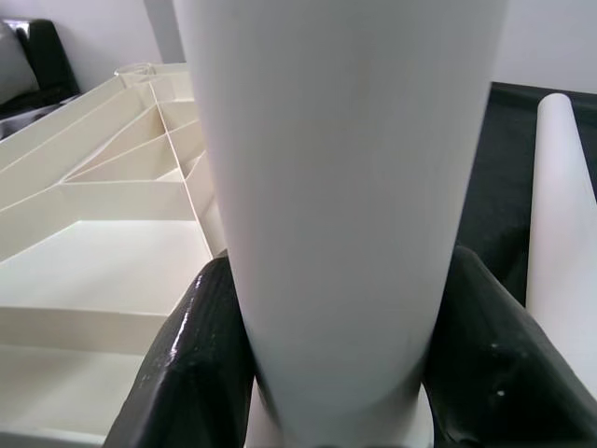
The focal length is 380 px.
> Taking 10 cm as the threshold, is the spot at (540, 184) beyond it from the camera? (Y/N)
Y
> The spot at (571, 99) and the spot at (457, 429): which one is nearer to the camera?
the spot at (457, 429)
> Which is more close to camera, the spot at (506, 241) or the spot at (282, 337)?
the spot at (282, 337)
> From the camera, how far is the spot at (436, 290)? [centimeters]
6.0 cm
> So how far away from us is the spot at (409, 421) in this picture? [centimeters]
7.3 cm
